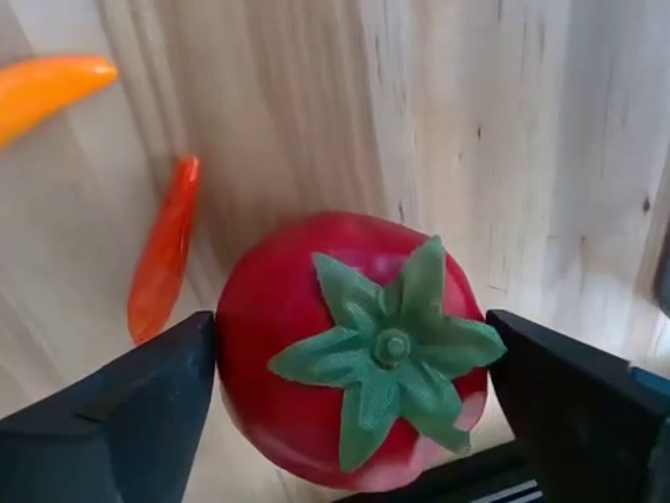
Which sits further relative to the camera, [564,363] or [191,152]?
[191,152]

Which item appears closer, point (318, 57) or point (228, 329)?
point (228, 329)

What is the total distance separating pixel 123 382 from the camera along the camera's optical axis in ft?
0.215

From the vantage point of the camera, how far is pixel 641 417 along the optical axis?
63mm

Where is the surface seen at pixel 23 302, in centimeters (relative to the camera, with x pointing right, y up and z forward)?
(-9.4, -1.5, 13.1)

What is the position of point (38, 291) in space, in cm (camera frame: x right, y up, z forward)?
(-8.9, -1.2, 13.1)

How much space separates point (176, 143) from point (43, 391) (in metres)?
0.100

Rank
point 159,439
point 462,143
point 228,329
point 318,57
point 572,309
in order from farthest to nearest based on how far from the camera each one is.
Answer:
point 572,309
point 462,143
point 318,57
point 228,329
point 159,439

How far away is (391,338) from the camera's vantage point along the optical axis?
3.29 inches

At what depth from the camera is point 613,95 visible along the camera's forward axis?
150 mm

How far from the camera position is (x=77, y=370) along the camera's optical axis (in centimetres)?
14.8

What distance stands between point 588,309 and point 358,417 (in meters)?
0.160

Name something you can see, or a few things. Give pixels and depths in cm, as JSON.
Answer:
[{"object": "red tomato", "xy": [348, 348], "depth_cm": 8.4}]

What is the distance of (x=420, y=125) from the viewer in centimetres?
13.7

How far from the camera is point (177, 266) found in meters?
0.130

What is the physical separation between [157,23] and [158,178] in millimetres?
39

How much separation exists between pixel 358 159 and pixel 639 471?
0.327 ft

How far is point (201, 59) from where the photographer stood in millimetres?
112
